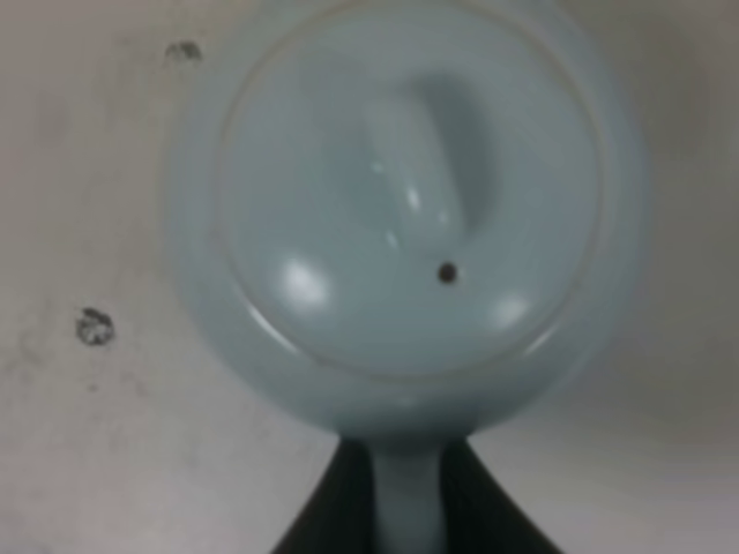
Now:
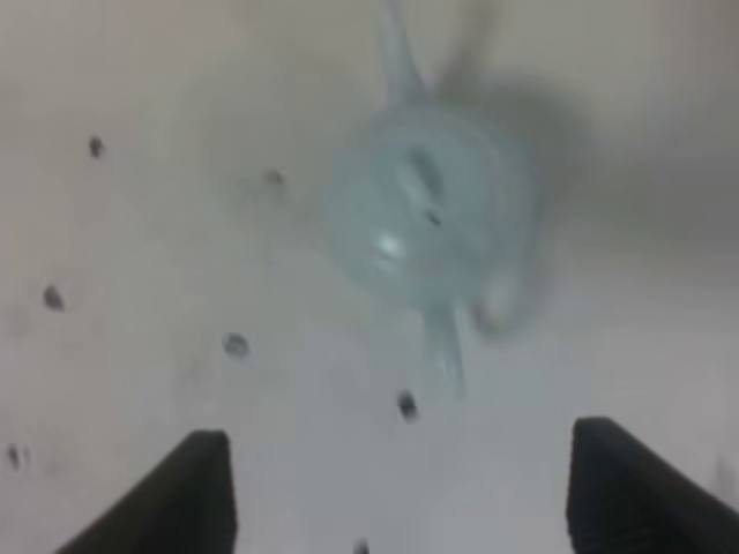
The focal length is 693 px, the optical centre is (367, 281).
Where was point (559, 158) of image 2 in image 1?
[675, 97]
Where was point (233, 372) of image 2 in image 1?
[93, 370]
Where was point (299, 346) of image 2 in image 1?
[207, 344]
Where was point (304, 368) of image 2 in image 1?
[210, 381]
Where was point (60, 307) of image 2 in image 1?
out of view
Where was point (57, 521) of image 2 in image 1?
out of view
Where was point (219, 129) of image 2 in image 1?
out of view
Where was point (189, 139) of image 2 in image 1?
out of view
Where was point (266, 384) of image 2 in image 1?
[144, 398]
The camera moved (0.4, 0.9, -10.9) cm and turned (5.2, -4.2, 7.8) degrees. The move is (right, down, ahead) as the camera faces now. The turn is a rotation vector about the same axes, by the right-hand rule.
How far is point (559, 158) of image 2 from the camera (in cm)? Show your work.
Match in image 1: (675, 97)
Lens distortion: small
Without the rotation = (675, 97) rotated by (-5.2, 4.2, -7.8) degrees = (706, 114)
Parallax in x = 706 - 559 = 147 px
Pixels from centre = 706 - 367 = 339 px
Depth = (focal length · move right - pixels from centre · move ahead) / parallax = (693 · 0.4 - 339 · (-10.9)) / 147 = (277.2 - (-3695.1)) / 147 = 3972.3 / 147 = 27.0 cm
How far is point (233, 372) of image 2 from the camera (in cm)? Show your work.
Match in image 1: (93, 370)
Lens distortion: small
Without the rotation = (93, 370) rotated by (-5.2, 4.2, -7.8) degrees = (164, 465)
Parallax in y = 465 - 372 = 93 px
Pixels from centre = 465 - 281 = 184 px
Depth = (focal length · move down - pixels from centre · move ahead) / parallax = (693 · 0.9 - 184 · (-10.9)) / 93 = (623.7 - (-2005.6)) / 93 = 2629.3 / 93 = 28.3 cm
